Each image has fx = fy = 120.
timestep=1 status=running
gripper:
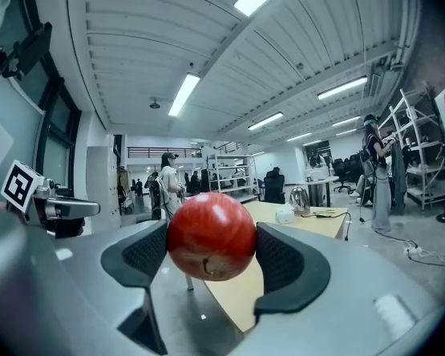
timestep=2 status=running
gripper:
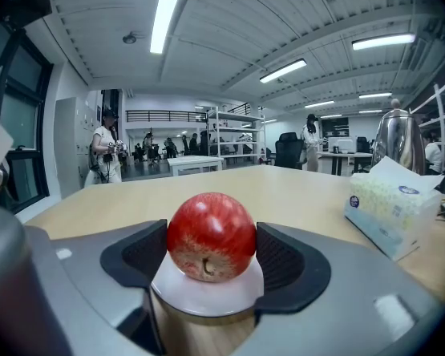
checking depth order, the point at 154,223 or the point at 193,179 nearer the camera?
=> the point at 154,223
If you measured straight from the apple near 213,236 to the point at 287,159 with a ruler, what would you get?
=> 217 cm
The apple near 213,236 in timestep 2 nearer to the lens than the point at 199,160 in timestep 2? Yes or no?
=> yes
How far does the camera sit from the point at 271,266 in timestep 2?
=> 7 cm
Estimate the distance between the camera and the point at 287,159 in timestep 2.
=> 191 cm
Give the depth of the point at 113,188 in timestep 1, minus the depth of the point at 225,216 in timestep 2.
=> 186 cm
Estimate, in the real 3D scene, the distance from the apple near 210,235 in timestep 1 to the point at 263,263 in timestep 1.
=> 5 cm
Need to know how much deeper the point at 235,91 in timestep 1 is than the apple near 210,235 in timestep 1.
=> 216 cm
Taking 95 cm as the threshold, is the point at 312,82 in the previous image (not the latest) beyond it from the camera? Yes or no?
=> yes
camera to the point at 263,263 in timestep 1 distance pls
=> 8 cm
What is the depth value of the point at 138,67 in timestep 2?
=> 168 cm
